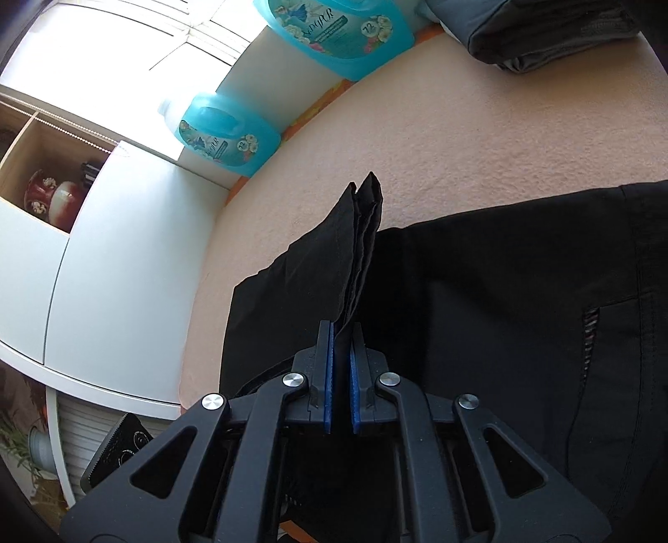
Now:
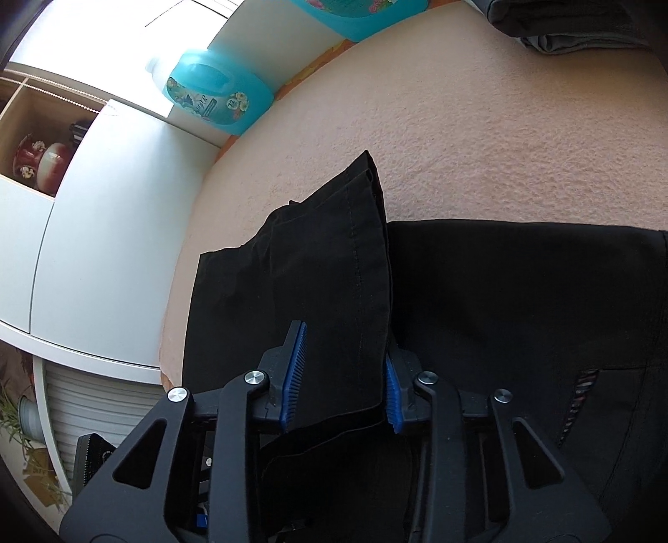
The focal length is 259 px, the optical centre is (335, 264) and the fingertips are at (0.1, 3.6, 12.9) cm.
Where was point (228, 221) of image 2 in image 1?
[250, 254]
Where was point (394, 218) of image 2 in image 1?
[409, 225]
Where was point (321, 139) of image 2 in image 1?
[336, 172]
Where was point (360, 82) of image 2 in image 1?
[365, 119]
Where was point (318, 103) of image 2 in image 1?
[328, 141]
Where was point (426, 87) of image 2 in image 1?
[425, 118]
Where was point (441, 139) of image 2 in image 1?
[442, 160]
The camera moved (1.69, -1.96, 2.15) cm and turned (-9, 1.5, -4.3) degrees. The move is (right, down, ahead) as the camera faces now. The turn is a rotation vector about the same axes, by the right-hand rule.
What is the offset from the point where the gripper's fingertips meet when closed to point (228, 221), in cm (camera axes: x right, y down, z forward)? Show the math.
Same point in image 1: (250, 254)
Lens distortion: too large to triangulate
Estimated depth ≈ 32.9 cm
Right of the camera ≈ -14.7 cm
Down from the camera ≈ -5.8 cm
From the fingertips = (right, down, depth) − fingertips = (-14.7, -5.8, 32.9) − (0.1, 3.6, 12.9) = (-14.8, -9.4, 20.0) cm
Would the fingertips close on that exact spot? no
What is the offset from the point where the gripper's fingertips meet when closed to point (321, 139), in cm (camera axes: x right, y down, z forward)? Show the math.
Same point in image 1: (336, 172)
Lens distortion: too large to triangulate
Estimated depth ≈ 22.4 cm
Right of the camera ≈ -1.3 cm
Down from the camera ≈ -11.8 cm
From the fingertips = (right, down, depth) − fingertips = (-1.3, -11.8, 22.4) − (0.1, 3.6, 12.9) = (-1.4, -15.4, 9.5) cm
Would the fingertips close on that exact spot? no
